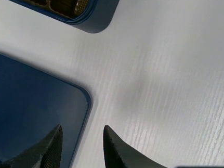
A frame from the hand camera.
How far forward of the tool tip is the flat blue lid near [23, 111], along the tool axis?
Around 10.2 cm forward.
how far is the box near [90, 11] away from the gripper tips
The fingertips are 10.6 cm from the box near [90, 11].
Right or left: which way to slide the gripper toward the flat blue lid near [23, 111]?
Going by the photo, left.
